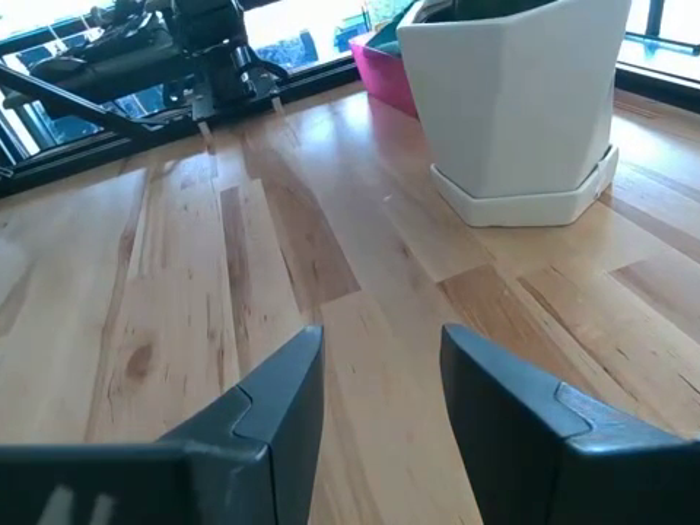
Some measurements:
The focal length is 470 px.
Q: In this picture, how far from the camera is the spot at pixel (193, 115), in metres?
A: 0.64 metres
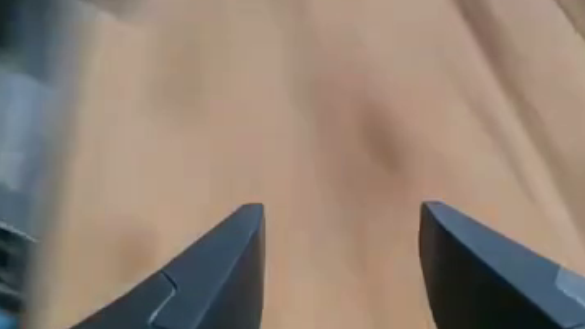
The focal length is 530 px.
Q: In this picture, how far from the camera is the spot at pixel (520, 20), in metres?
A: 0.28 metres
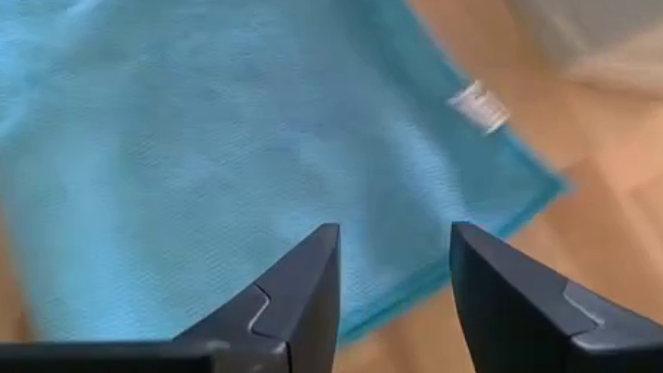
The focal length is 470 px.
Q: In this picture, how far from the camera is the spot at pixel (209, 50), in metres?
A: 0.21 metres
